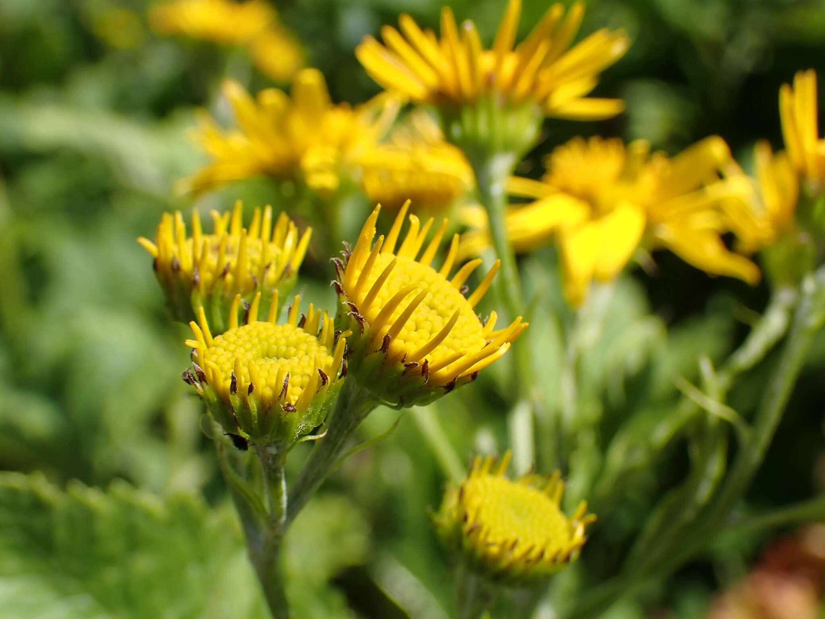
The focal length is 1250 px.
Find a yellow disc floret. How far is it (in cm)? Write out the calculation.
Position in the image: (417, 311)
Edge pixels: (363, 229), (462, 381)
Span in pixels = √((462 - 363)² + (381 - 229)²) = 181 px
Real span ≈ 1.8 cm
Depth = focal length × real span / span in pixels = 1250 × 1.8 / 181 = 12.4 cm
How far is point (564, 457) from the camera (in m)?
0.169
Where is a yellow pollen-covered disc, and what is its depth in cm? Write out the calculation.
Position in the image: (425, 310)
Edge pixels: (356, 271), (478, 350)
Span in pixels = √((478 - 356)² + (350 - 271)²) = 145 px
Real span ≈ 1.5 cm
Depth = focal length × real span / span in pixels = 1250 × 1.5 / 145 = 12.9 cm
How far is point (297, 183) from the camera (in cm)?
18.5
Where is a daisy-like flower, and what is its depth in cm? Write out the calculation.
Position in the image: (627, 209)
Edge pixels: (473, 216), (748, 194)
Span in pixels = √((748 - 473)² + (216 - 194)²) = 276 px
Real span ≈ 4.2 cm
Depth = focal length × real span / span in pixels = 1250 × 4.2 / 276 = 19.0 cm
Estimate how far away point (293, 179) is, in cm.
18.5
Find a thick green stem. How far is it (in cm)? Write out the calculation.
Position in the image: (510, 290)
Edge pixels: (492, 157), (529, 461)
Span in pixels = √((529 - 492)² + (461 - 157)²) = 306 px
Real span ≈ 4.1 cm
Depth = focal length × real span / span in pixels = 1250 × 4.1 / 306 = 16.7 cm
